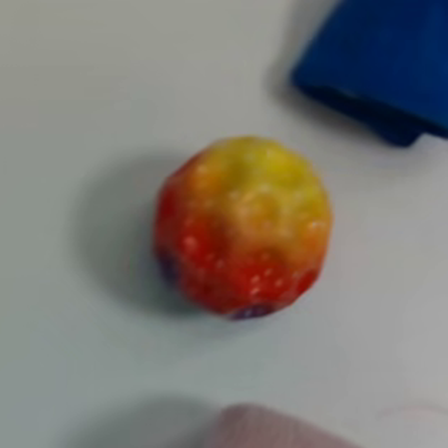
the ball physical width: 6.8 cm.
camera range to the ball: 31.8 cm.
